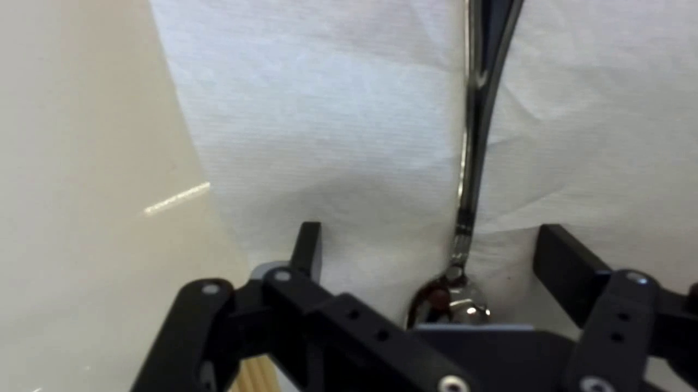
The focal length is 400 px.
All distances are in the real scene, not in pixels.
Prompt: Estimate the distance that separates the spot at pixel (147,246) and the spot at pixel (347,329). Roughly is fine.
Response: Around 118 millimeters

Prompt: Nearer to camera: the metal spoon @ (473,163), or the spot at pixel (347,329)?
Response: The spot at pixel (347,329)

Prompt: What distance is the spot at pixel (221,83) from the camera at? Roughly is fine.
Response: Around 145 millimeters

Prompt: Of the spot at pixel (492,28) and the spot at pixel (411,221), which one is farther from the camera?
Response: The spot at pixel (411,221)

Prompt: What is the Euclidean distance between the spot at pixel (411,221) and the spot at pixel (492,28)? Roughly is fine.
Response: Around 74 millimeters

